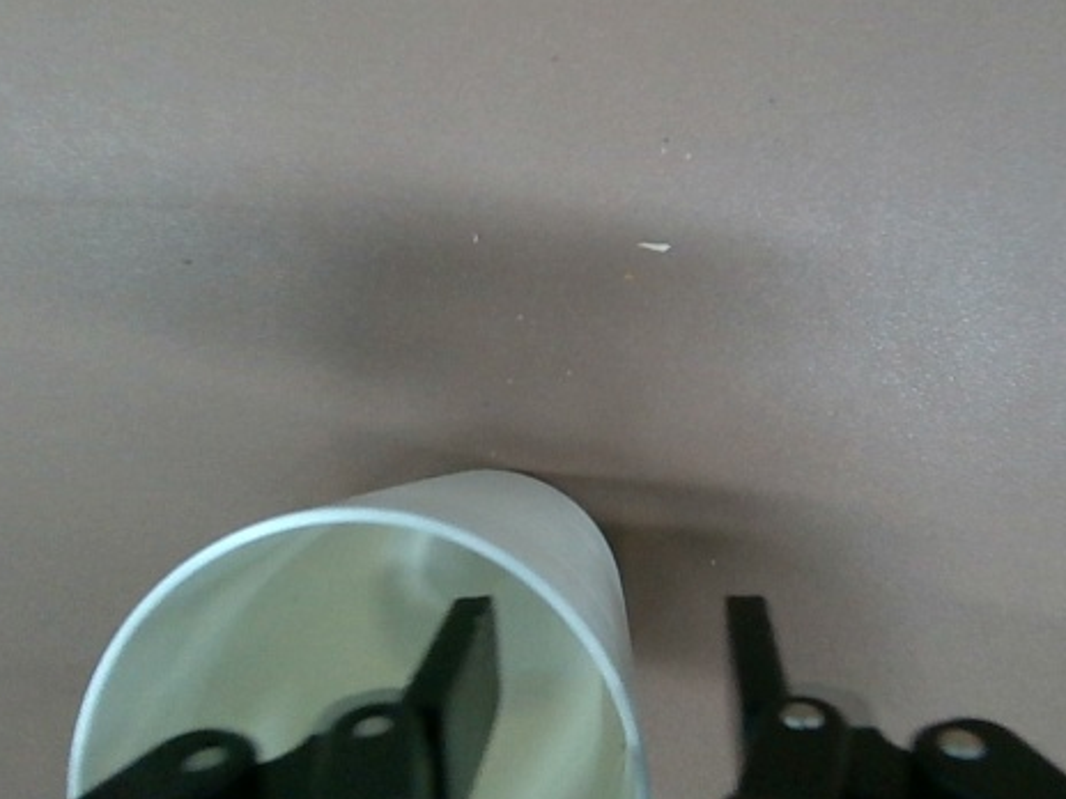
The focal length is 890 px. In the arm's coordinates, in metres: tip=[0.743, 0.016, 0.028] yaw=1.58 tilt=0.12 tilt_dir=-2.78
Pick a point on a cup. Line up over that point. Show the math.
Cup: at (306, 616)
Spot straight below the gripper: (614, 617)
Offset right in the picture ≈ -0.057 m
Offset up in the picture ≈ 0.004 m
Picture right, in the arm's axes = (cos(yaw), sin(yaw)) = (cos(1.58), sin(1.58)) = (-0.009, 1.000)
Picture up, in the arm's axes = (-sin(yaw), cos(yaw)) = (-1.000, -0.009)
Move = offset right × picture right + offset up × picture up = -0.057 × (-0.009, 1.000) + 0.004 × (-1.000, -0.009) = (-0.003, -0.057) m
New position = tip + move = (0.743, 0.016) + (-0.003, -0.057) = (0.740, -0.041) m
Distance to move = √((-0.003)² + (-0.057)²) = 0.057 m
Lined up already (within 0.02 m)? 0.057 ≥ 0.02, so no
